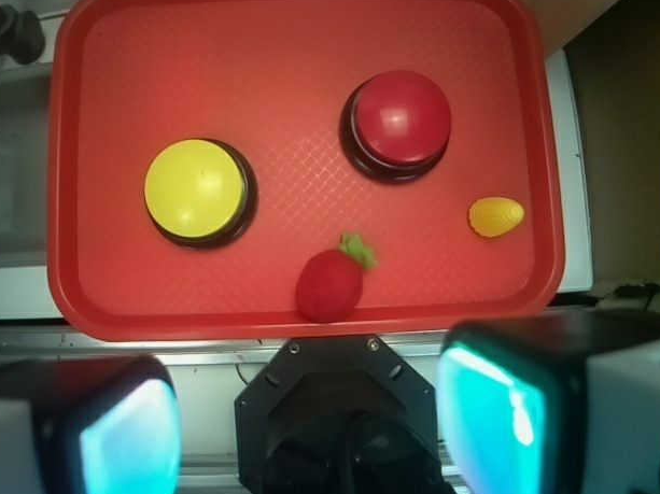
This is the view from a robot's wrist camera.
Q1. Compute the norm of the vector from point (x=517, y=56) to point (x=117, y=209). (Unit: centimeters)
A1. 36.0 centimeters or so.

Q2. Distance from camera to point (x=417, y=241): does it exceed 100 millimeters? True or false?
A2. True

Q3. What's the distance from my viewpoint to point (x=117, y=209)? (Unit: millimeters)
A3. Maybe 270 millimeters.

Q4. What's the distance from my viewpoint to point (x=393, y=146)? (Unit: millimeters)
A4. Looks like 257 millimeters.

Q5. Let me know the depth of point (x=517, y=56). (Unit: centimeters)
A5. Depth: 30.2 centimeters.

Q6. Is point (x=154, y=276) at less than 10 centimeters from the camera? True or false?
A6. False

